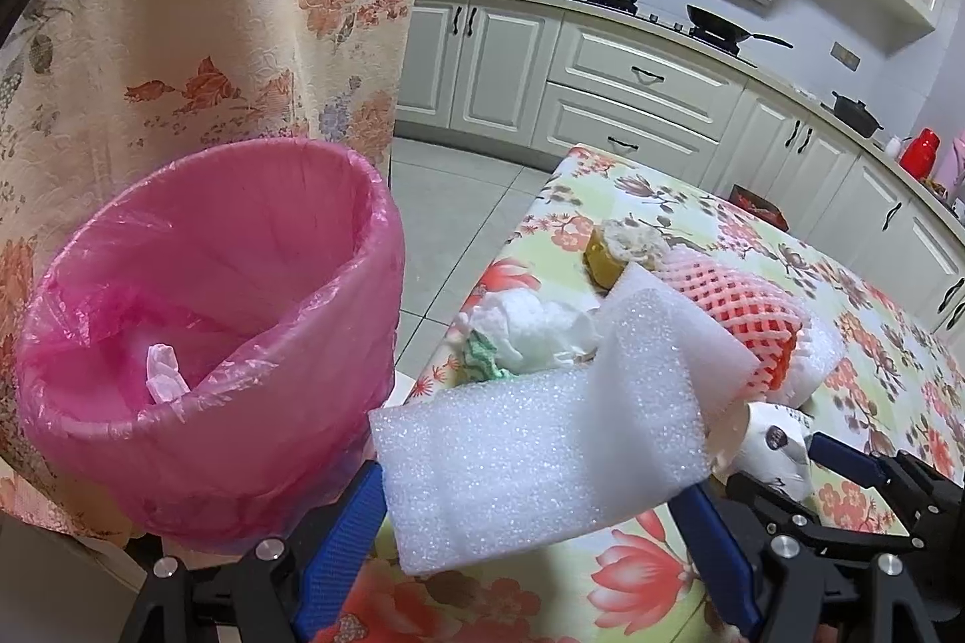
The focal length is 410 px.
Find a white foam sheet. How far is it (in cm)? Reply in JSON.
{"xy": [494, 468], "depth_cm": 11.3}
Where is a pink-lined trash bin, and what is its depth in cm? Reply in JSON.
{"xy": [257, 258], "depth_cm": 28.2}
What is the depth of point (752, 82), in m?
1.127
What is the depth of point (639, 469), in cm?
10.4
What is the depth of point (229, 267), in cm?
27.4
